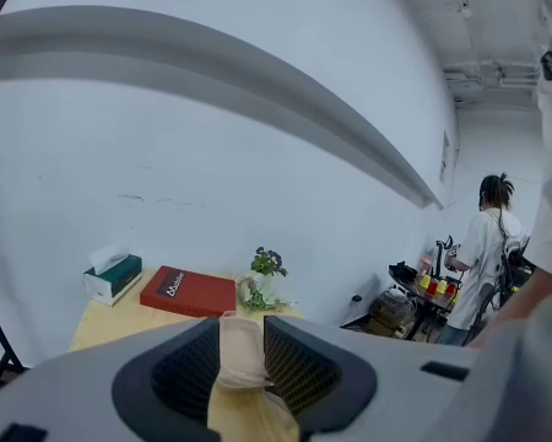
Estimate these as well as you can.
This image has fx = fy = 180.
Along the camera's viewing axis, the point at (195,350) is 7.4 cm out.
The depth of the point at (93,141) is 34.5 cm.
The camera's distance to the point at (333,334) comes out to 8.1 cm.
